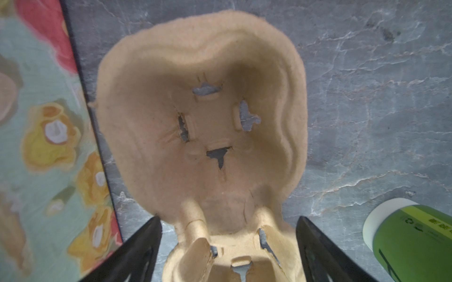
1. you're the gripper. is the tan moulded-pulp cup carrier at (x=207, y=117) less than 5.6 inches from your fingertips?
Yes
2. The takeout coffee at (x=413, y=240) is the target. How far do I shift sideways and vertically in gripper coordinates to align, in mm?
Move the gripper 144 millimetres right and 35 millimetres down.
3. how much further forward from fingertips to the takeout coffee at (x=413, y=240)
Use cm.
1.1 centimetres in the pointing direction.
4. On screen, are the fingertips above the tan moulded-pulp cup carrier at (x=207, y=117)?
No.
